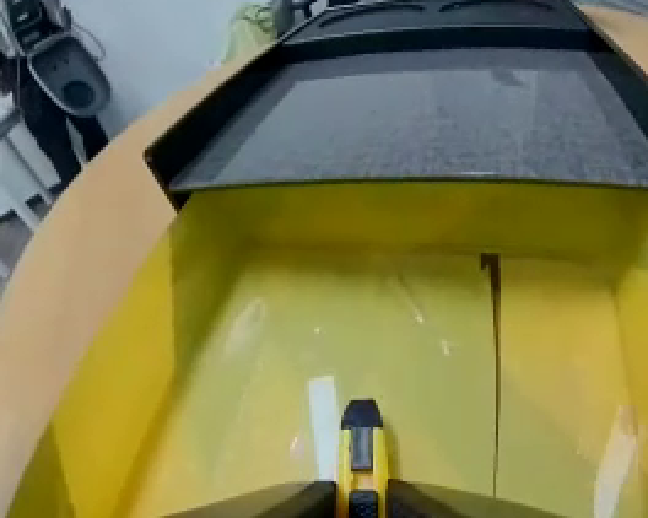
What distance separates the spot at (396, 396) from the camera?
It's about 126 millimeters away.
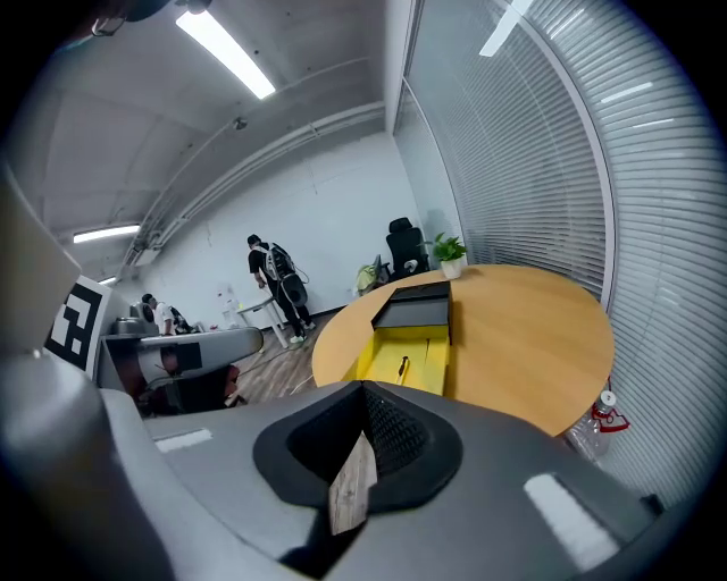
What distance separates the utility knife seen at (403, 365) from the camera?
It's about 340 millimeters away.
